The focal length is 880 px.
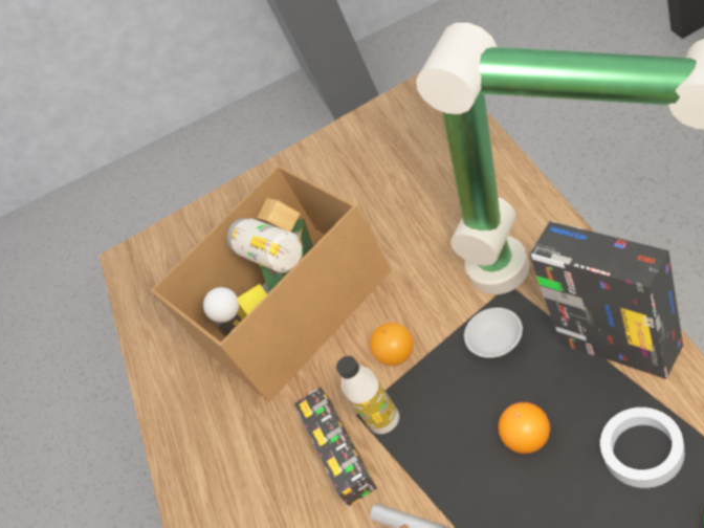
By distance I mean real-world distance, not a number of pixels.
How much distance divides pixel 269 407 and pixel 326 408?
130mm

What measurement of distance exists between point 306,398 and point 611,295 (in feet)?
1.599

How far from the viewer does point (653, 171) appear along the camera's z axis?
262.1cm

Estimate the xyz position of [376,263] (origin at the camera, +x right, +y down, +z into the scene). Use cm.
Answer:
(4.0, -0.1, 145.0)

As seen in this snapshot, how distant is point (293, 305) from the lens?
135.6 centimetres

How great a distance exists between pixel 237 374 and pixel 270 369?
82mm

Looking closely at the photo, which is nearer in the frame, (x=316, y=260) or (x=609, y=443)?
(x=609, y=443)

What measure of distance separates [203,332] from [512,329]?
461mm

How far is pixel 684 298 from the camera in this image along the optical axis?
7.627ft

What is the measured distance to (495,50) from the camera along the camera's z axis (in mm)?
1045

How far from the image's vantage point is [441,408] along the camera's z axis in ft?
4.223

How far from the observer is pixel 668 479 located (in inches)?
43.42

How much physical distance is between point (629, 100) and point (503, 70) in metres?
0.156

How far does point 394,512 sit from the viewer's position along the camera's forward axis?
3.886ft

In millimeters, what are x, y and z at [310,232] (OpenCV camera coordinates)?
(-75, -58, 1601)

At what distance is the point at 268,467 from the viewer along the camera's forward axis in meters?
1.332

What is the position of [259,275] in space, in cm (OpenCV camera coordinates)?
(-16.4, 1.9, 155.7)

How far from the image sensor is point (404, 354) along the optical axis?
132.7 centimetres

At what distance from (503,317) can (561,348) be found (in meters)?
0.100
